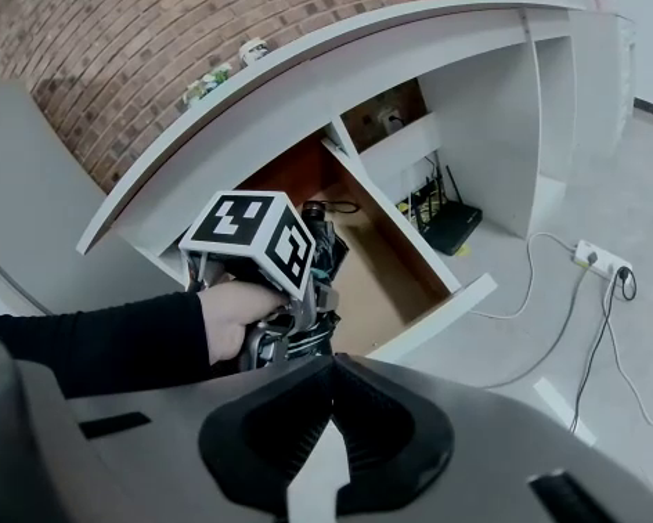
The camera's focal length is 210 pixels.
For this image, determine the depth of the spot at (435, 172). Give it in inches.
About 32.0 in.
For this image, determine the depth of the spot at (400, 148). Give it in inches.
About 26.6 in.
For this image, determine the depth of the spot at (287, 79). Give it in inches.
About 7.1 in.
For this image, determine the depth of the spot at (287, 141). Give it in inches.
About 8.9 in.
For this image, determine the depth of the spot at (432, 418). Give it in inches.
About 2.0 in.
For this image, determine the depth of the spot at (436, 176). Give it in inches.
About 32.4 in.
